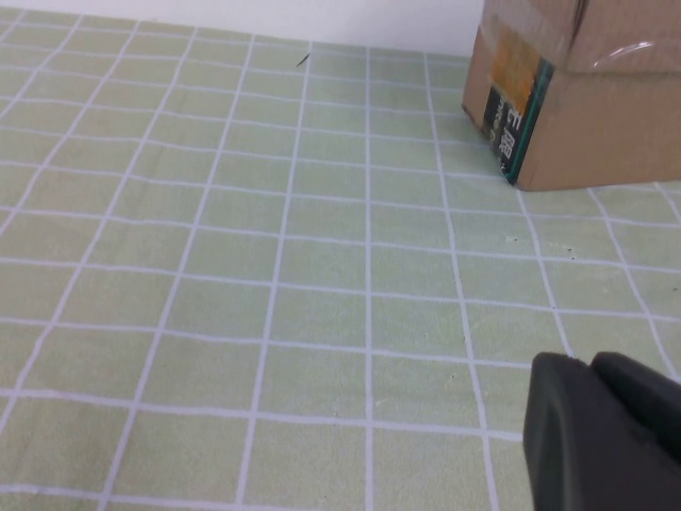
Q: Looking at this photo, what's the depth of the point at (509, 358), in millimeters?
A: 290 mm
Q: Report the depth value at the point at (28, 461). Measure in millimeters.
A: 239 mm
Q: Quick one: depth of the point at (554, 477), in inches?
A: 3 in
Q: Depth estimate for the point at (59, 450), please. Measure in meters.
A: 0.24 m
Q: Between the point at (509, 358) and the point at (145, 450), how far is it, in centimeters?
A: 16 cm
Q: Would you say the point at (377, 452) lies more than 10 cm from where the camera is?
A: yes
